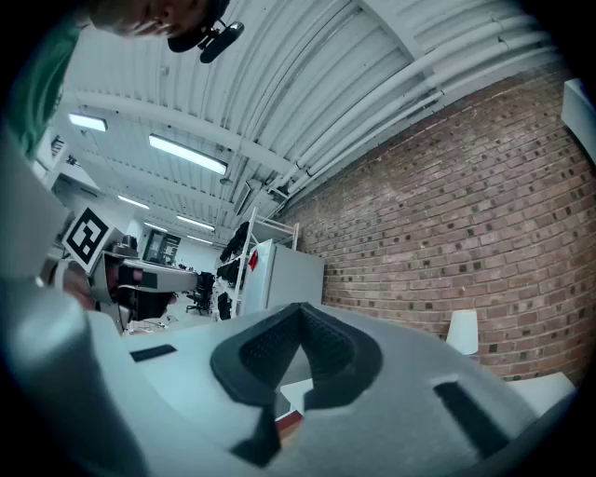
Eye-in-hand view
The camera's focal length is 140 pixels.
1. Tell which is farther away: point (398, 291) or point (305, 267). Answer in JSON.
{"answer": "point (305, 267)"}
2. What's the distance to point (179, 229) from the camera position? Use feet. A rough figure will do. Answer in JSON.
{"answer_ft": 14}
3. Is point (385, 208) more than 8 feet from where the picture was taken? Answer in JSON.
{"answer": false}
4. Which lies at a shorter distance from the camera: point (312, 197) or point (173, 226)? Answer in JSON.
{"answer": "point (312, 197)"}
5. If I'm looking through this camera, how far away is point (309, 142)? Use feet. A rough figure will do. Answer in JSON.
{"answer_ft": 5}
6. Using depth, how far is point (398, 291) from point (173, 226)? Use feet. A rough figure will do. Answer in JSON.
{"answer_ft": 20}
